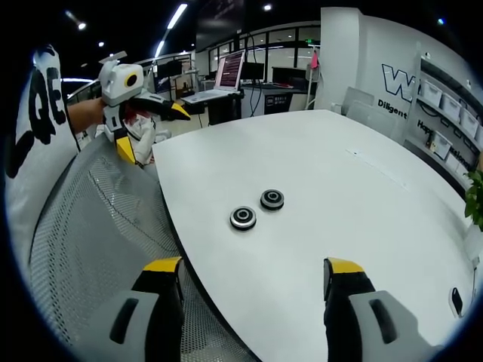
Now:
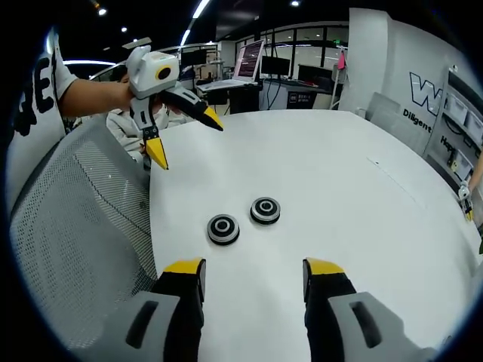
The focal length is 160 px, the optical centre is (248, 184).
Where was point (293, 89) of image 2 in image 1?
[269, 92]
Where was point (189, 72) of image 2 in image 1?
[165, 84]
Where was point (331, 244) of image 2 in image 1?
[327, 219]
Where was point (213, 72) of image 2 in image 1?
[187, 81]
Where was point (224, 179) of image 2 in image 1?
[231, 180]
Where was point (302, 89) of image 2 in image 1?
[278, 91]
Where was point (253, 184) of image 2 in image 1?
[256, 182]
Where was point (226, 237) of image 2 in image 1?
[247, 223]
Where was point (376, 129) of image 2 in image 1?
[352, 123]
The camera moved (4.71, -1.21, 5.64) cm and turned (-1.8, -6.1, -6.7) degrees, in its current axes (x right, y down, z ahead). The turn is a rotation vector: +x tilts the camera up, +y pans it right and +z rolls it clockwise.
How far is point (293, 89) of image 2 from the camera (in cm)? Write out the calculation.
In image 1: (269, 92)
Lens distortion: too large to triangulate
Depth ≈ 179.6 cm
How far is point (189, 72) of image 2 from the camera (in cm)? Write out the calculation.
In image 1: (165, 84)
Lens distortion: too large to triangulate
Depth ≈ 284.4 cm
